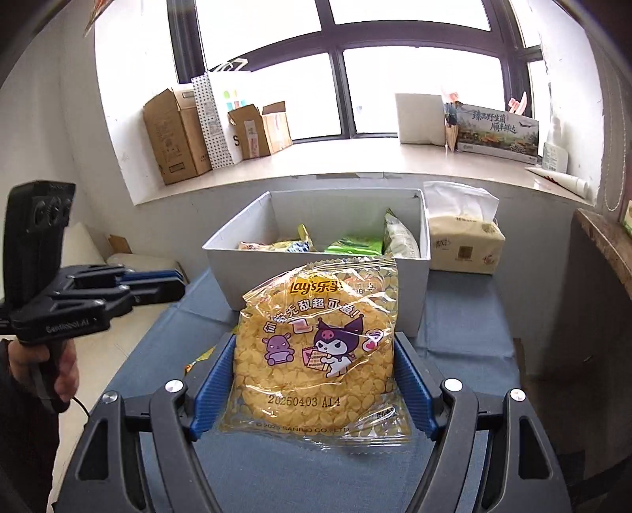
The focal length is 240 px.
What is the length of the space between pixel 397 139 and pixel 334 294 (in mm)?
877

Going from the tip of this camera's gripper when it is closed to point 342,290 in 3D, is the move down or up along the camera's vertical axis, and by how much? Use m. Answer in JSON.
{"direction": "up", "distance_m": 0.028}

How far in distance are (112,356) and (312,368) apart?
38.23 inches

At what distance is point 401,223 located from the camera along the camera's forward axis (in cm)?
36.2

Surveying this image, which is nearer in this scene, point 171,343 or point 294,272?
point 294,272

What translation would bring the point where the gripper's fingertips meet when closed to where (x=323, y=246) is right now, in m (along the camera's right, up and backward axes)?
(0.023, 0.090, -0.345)

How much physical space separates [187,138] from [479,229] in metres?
0.919

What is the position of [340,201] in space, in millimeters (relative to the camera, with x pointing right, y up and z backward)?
(52, 127, -416)

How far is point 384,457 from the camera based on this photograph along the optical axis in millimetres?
175

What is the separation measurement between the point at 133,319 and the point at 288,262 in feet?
3.019

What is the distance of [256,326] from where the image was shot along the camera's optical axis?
0.109m

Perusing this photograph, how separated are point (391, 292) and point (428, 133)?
761 millimetres

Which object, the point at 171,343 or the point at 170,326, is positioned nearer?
the point at 171,343

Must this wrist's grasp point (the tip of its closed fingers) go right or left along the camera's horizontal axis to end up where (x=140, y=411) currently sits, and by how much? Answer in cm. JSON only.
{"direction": "left", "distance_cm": 6.0}

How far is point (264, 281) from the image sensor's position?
303 mm

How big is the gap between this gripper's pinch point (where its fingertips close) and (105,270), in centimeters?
19.5

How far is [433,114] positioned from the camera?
57.3 cm

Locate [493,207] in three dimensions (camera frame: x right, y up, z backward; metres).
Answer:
(0.283, 0.103, -0.290)

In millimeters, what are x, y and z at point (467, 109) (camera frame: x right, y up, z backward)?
(449, 472, -467)

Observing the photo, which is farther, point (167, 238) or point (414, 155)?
point (167, 238)

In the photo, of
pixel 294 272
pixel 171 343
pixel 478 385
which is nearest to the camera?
pixel 294 272

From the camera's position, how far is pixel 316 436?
8.0 cm

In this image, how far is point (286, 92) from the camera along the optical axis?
2.780ft

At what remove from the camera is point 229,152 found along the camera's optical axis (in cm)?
78.0

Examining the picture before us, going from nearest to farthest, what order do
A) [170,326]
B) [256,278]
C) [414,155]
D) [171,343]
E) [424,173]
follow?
1. [256,278]
2. [171,343]
3. [170,326]
4. [424,173]
5. [414,155]

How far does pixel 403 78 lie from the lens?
67.0 cm

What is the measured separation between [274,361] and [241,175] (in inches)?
24.36
